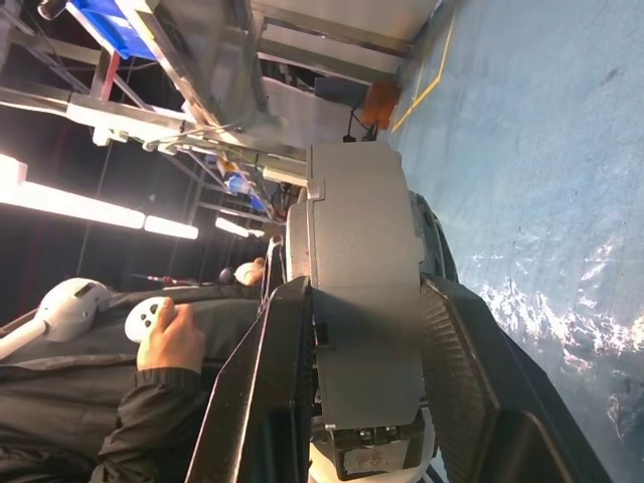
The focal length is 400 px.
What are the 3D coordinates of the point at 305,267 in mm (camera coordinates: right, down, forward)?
(-2, 7, 100)

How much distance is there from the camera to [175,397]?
557mm

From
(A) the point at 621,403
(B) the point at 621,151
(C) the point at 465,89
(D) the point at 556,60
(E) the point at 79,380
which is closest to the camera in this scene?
(A) the point at 621,403

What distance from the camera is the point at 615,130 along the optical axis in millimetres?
228

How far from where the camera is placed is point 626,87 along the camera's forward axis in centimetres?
23.0

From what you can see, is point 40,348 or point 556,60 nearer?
point 556,60

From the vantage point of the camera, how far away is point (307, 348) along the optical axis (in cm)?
7.5

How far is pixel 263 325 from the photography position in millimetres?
75

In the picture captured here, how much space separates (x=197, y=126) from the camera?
91.8cm

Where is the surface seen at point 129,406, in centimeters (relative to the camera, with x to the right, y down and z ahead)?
(-26.3, 23.5, 55.8)

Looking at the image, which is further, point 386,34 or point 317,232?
point 386,34

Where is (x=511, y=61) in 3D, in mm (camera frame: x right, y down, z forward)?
(201, -182, 397)

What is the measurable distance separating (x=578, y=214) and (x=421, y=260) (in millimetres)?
202

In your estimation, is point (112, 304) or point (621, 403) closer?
point (621, 403)

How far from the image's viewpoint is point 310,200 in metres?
0.10

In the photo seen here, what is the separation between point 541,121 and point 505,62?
0.14 metres

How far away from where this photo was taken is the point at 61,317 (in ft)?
2.43

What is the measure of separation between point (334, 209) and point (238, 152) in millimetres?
908

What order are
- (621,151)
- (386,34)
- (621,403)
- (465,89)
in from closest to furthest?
(621,403), (621,151), (465,89), (386,34)

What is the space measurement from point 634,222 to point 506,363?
187mm

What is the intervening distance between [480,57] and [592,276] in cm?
37.9

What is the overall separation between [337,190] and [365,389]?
0.05 metres

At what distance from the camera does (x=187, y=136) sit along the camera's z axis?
92.9 centimetres
